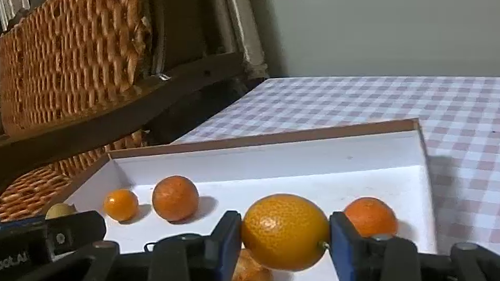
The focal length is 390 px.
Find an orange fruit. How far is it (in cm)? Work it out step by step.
Pixel: (284, 229)
Endpoints: (281, 269), (290, 194)
Apparent span = sqrt((290 - 281)^2 + (269 - 194)^2) = 76 px
Actual span: about 2.7 cm
Depth = focal length * actual span / apparent span = 390 * 2.7 / 76 = 13.9 cm
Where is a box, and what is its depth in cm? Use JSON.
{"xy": [337, 165], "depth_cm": 34.4}
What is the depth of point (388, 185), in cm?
31.1
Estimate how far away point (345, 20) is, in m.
0.636
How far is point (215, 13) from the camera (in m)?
0.715
